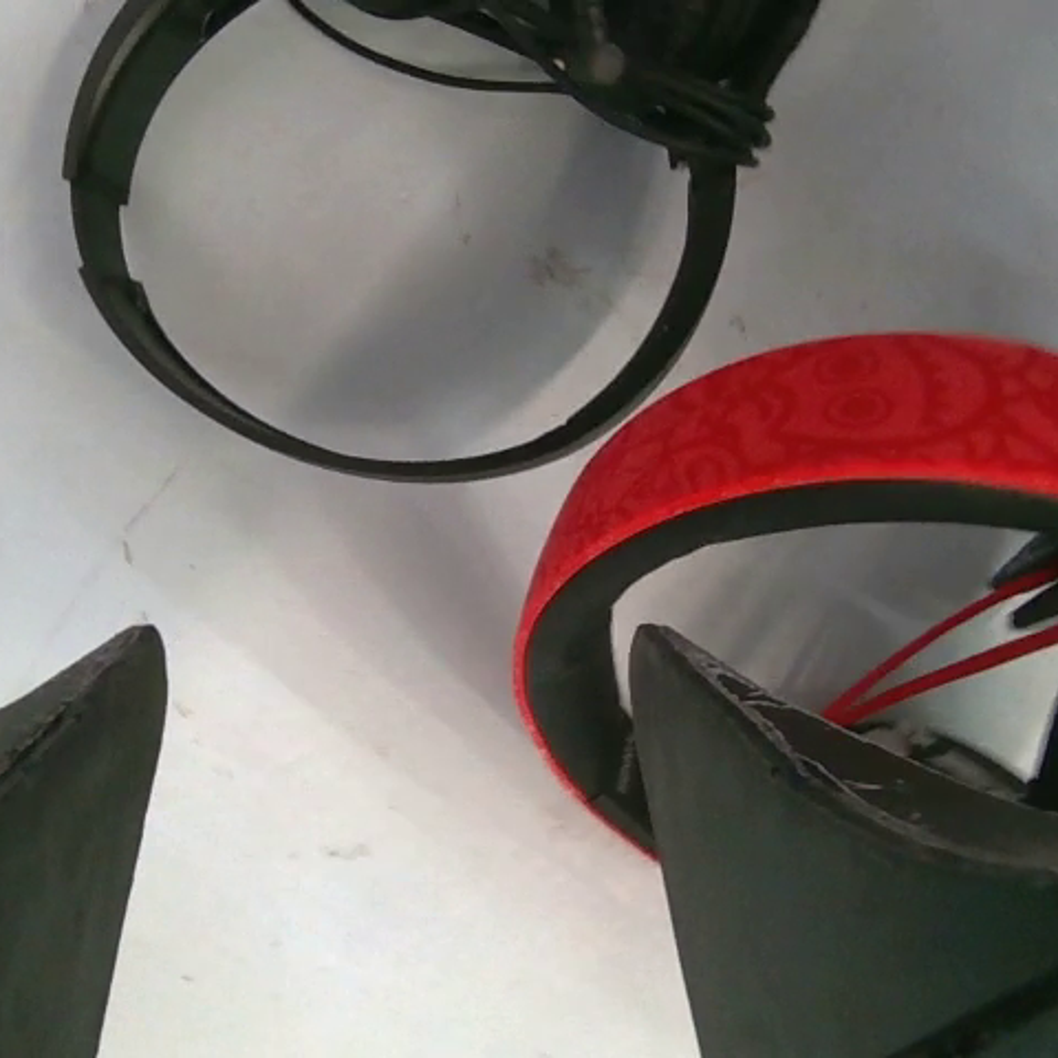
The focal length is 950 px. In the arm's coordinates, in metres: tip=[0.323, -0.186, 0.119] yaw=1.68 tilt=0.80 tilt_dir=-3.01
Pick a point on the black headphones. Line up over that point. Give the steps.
Black headphones: at (666, 65)
Where the gripper would land: (418, 563)
Error right in the picture ≈ 0.054 m
Error up in the picture ≈ 0.111 m
Picture right, in the arm's axes = (cos(yaw), sin(yaw)) = (cos(1.68), sin(1.68)) = (-0.109, 0.994)
Picture up, in the arm's axes = (-sin(yaw), cos(yaw)) = (-0.994, -0.109)
Move = error right · picture right + error up · picture up = 0.054 · (-0.109, 0.994) + 0.111 · (-0.994, -0.109) = (-0.116, 0.042) m
Target = tip + move = (0.323, -0.186) + (-0.116, 0.042) = (0.207, -0.144) m
Length of the move = √((-0.116)² + 0.042²) = 0.123 m
Lined up to begin with (within 0.02 m)? 0.123 ≥ 0.02, so no
